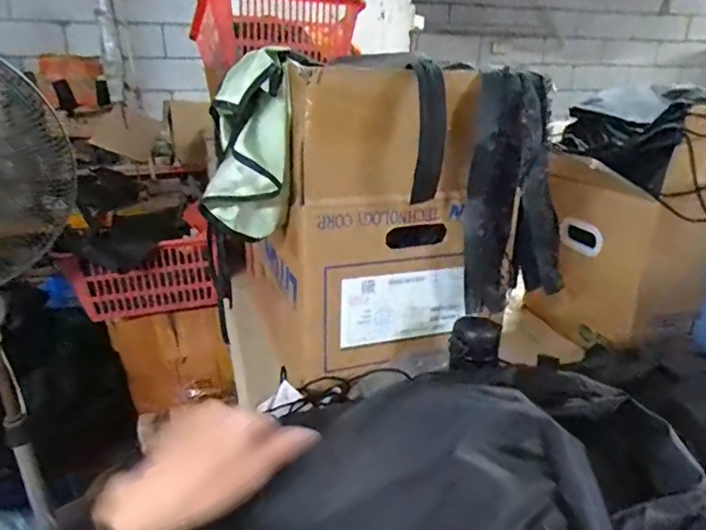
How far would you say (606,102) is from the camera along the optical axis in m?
0.987

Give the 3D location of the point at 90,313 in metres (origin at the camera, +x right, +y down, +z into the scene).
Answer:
(-0.553, 0.103, 1.078)

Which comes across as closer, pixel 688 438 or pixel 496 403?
pixel 496 403

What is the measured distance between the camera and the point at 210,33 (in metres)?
1.265

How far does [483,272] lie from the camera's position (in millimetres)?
663

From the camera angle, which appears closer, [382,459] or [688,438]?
[382,459]

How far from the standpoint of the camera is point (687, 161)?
68.0cm

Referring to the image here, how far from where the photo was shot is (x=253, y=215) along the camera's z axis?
63.7 centimetres

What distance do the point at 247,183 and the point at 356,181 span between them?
0.145 meters

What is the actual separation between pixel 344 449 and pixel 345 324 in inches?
10.39

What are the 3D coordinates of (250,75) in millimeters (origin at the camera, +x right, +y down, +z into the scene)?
(-114, -210, 566)

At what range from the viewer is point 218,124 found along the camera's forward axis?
0.611 metres

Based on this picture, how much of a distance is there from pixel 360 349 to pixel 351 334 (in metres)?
0.028

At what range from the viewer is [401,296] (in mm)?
686

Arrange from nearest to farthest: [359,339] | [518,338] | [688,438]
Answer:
[688,438]
[359,339]
[518,338]

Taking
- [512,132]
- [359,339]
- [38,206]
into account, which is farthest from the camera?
[38,206]

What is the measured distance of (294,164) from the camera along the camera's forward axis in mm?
597

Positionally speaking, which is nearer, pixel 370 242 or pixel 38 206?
pixel 370 242

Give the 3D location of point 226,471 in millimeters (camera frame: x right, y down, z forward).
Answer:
(-90, 147, 365)

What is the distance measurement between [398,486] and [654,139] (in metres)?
0.565

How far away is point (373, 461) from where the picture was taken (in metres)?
0.402

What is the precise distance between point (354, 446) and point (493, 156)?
0.381 m

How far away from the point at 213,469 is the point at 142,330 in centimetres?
93.9
